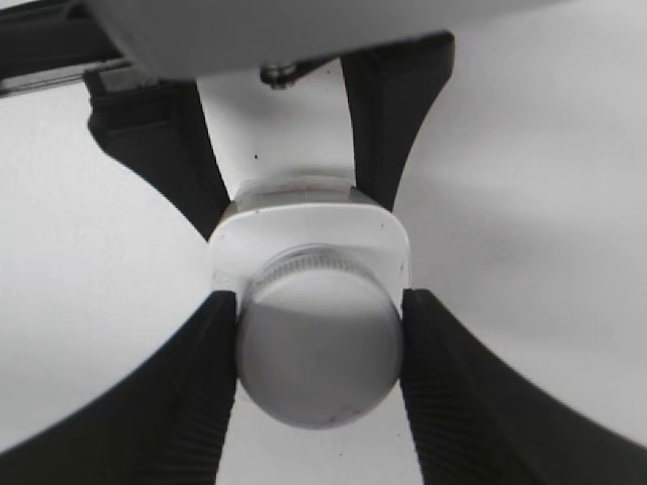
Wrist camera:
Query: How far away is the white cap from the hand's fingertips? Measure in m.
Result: 0.013 metres
